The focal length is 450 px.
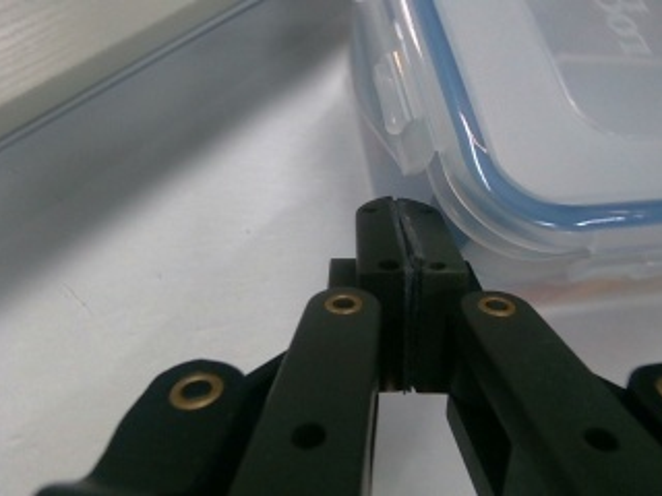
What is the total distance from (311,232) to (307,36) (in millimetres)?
90

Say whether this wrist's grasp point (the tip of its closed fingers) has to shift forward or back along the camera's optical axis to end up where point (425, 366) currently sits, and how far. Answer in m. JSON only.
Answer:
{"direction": "back", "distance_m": 0.026}

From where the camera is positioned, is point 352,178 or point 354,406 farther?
point 352,178

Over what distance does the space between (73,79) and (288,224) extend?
0.259 ft

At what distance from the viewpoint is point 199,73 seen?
0.540ft

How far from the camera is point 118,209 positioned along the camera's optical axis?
13.7 centimetres

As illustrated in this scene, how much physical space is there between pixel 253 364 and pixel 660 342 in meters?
0.131

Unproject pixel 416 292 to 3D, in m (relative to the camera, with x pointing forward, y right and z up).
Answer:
(0.084, 0.016, -0.008)

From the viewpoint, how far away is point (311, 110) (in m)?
0.165

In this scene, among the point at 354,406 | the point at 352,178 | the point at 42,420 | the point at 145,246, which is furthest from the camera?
the point at 352,178

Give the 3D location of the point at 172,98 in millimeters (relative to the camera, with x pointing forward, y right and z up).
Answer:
(158, -54, 52)

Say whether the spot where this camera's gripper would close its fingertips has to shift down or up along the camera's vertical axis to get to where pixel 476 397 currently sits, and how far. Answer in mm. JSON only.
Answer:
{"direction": "down", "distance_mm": 23}

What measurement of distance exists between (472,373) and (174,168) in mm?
113

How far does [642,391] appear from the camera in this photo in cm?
5.7

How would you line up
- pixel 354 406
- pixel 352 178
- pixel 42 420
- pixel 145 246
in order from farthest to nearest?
pixel 352 178
pixel 145 246
pixel 42 420
pixel 354 406

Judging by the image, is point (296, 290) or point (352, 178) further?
point (352, 178)

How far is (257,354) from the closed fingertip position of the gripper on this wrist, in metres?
0.048

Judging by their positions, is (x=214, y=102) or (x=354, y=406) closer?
(x=354, y=406)

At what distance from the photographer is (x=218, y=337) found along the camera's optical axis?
0.406 ft

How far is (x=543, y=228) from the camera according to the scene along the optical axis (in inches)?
3.73

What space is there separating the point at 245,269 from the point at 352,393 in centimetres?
8.2

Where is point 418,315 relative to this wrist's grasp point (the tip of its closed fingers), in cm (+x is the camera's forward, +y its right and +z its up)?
(-2.7, -0.2, -1.1)

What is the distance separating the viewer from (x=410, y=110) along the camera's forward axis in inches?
4.37

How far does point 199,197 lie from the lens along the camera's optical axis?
0.468 ft

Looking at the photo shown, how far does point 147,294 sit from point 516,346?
9.9 cm

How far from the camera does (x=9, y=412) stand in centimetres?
11.0

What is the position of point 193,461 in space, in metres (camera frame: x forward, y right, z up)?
(0.052, -0.015, -0.024)
